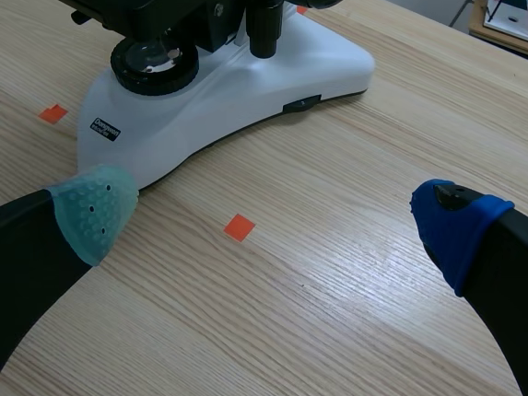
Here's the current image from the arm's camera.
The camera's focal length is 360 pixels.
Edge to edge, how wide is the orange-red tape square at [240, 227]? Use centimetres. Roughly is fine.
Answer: About 2cm
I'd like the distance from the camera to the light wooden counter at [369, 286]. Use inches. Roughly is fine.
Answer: About 11in
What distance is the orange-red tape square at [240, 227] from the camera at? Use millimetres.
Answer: About 303mm
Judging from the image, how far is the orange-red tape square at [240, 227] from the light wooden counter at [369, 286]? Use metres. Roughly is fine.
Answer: About 0.12m
